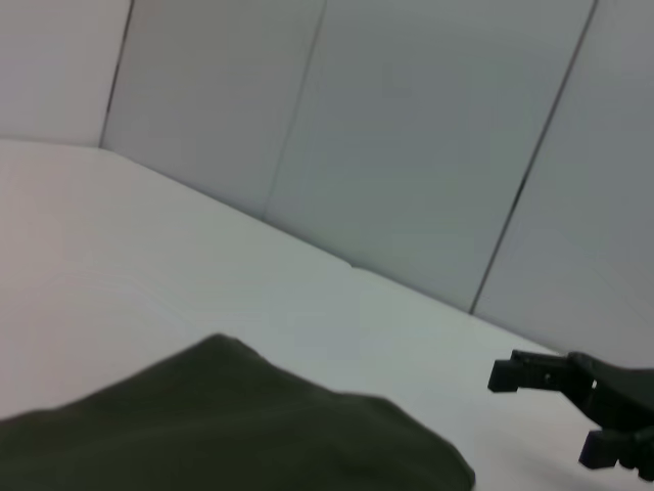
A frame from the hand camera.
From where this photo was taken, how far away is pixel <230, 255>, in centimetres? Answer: 80.1
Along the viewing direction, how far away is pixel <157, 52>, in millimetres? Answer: 1130
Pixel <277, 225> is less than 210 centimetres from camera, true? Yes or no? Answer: yes
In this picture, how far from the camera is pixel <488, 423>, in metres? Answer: 0.548
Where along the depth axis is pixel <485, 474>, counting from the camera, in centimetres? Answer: 46.4
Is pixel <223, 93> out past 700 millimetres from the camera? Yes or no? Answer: yes
